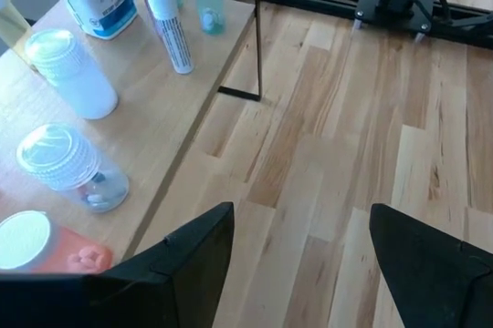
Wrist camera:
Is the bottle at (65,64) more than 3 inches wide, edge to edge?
nope

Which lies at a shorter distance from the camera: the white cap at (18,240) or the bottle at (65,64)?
the white cap

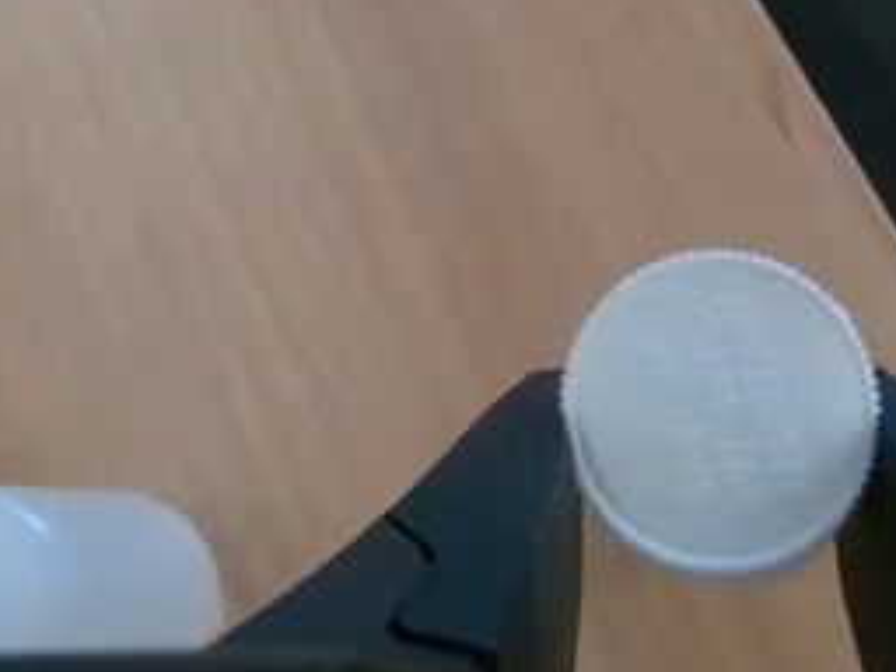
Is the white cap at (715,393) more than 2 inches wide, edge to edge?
nope

